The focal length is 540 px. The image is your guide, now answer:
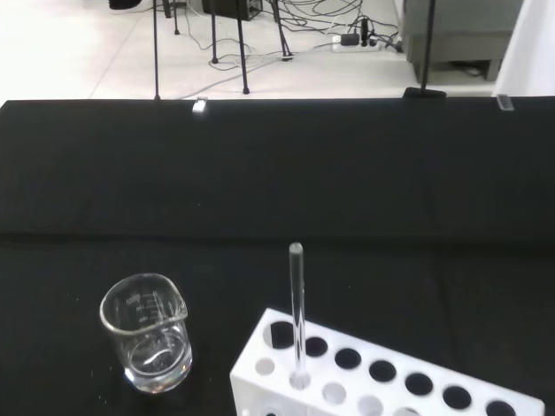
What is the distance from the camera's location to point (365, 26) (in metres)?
2.70

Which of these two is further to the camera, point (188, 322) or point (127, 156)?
point (127, 156)

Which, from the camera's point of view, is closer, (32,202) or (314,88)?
(32,202)

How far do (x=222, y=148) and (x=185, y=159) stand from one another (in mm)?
59

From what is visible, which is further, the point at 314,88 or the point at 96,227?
the point at 314,88

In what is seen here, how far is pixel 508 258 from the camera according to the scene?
62.5 centimetres

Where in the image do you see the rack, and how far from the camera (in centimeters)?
(384, 380), 42.4 centimeters

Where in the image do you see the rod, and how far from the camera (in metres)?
(296, 314), 0.353 metres

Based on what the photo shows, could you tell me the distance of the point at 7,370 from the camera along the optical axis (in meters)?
0.55

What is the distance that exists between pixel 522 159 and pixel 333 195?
275 millimetres

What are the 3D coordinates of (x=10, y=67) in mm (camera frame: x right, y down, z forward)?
(-1286, -677, 2638)

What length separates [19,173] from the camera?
2.622 feet

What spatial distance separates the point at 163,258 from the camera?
25.65 inches

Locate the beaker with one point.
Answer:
(147,333)

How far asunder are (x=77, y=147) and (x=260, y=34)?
218.2cm

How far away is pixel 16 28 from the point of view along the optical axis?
2.98 metres

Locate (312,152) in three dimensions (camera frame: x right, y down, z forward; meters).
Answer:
(0.053, -0.082, 0.801)

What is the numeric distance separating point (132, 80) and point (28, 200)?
1854 mm

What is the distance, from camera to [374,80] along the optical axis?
8.002 ft

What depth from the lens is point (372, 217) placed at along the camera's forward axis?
0.69 m
